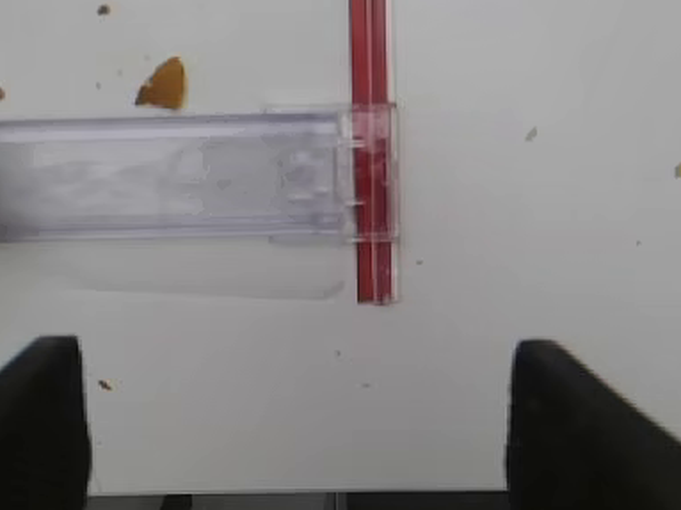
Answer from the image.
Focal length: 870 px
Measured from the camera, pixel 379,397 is 25.9 cm away.
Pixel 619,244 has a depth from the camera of 25.0 cm.
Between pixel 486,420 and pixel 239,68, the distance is 12.4 cm.
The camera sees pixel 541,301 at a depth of 25.4 cm.
